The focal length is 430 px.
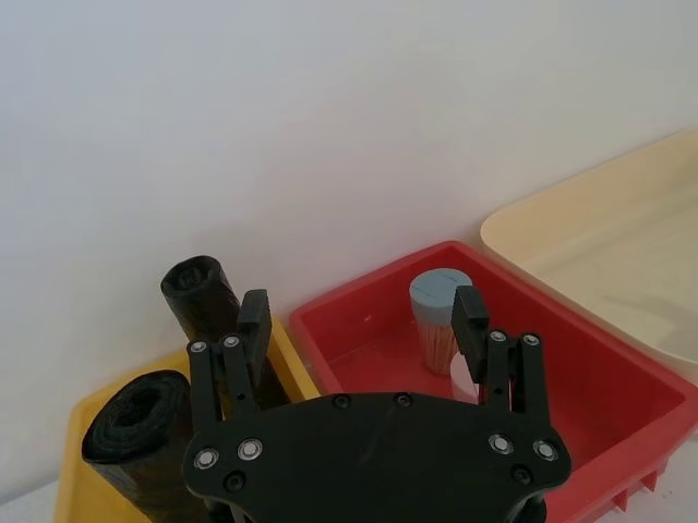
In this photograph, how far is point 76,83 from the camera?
278mm

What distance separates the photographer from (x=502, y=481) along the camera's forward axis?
3.84 inches

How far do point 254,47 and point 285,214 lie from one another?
0.130 meters

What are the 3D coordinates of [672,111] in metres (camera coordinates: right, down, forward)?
(0.385, -0.179, 0.504)

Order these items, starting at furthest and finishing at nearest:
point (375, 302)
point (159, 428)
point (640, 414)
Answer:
point (375, 302) > point (640, 414) > point (159, 428)

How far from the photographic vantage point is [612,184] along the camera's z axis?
50.6cm

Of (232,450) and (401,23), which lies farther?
(401,23)

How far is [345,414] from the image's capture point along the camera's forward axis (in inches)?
4.53

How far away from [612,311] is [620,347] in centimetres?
16.6

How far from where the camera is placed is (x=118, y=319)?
36.2 cm

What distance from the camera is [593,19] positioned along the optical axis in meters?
0.410

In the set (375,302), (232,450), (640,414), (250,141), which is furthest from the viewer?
(375,302)

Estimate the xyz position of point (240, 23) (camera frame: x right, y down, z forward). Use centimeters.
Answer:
(-7.6, -16.8, 29.9)

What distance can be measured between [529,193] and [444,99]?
160mm

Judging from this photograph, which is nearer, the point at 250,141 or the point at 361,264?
the point at 250,141

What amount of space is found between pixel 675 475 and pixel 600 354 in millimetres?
95

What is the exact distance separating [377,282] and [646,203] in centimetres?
38.2

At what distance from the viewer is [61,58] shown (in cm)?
27.0

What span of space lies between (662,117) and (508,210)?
0.786ft

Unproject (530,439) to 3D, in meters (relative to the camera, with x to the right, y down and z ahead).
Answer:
(0.046, 0.045, 0.107)

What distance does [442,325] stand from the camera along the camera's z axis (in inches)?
13.40

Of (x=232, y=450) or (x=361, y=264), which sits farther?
(x=361, y=264)

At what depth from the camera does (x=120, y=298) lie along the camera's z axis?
13.99 inches
